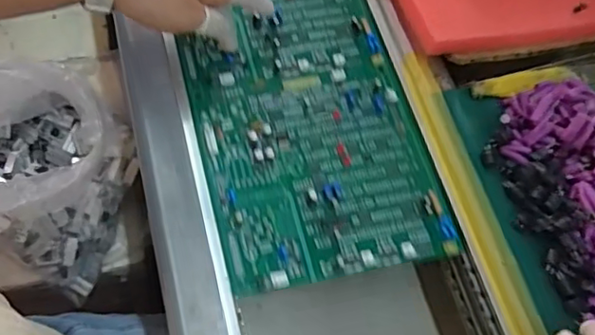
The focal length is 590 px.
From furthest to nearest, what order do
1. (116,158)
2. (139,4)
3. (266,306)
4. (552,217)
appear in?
1. (116,158)
2. (266,306)
3. (552,217)
4. (139,4)

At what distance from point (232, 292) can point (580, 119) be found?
1.032ft

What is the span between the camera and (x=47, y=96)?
2.058ft

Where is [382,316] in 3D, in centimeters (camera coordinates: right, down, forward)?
(7.5, 13.5, 55.5)

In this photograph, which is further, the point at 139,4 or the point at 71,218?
the point at 71,218

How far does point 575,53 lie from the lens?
22.68 inches

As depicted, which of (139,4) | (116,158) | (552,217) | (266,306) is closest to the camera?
(139,4)

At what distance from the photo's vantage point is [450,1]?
1.757 feet

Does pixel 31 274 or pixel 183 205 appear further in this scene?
pixel 31 274

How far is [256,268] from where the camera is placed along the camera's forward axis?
1.477ft

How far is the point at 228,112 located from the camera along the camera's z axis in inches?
19.63

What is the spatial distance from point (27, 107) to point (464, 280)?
461 mm

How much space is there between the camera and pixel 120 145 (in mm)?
625

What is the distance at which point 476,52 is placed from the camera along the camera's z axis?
53.9 centimetres

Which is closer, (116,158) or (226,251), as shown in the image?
(226,251)

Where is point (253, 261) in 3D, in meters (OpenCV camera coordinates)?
(-0.035, 0.072, 0.452)

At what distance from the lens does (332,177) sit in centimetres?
49.4

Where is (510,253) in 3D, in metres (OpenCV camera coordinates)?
(0.161, 0.066, 0.484)

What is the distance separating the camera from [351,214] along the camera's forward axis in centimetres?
48.3

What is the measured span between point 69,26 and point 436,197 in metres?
0.536

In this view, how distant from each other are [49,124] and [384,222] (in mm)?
402

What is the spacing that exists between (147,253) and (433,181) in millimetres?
331

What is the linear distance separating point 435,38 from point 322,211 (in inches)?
6.76
